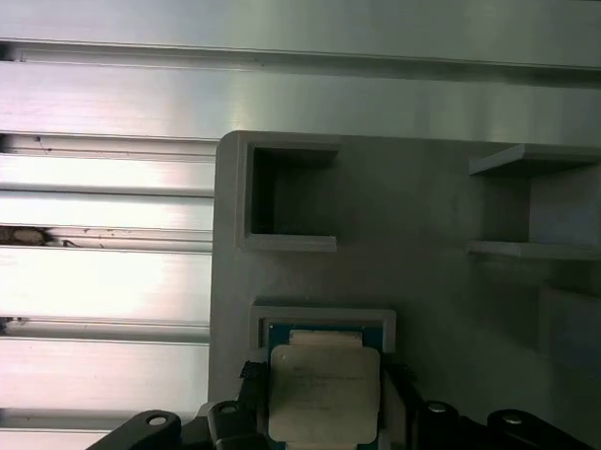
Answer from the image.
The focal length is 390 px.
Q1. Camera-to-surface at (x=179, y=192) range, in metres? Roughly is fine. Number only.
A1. 0.17

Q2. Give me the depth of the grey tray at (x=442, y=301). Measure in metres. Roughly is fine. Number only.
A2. 0.16

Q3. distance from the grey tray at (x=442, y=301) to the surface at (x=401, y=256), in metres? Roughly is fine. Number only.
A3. 0.03

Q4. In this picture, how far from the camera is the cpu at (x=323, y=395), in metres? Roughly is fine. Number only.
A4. 0.14

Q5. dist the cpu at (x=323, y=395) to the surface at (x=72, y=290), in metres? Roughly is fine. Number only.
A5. 0.12

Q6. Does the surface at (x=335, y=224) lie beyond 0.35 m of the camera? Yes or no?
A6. No.

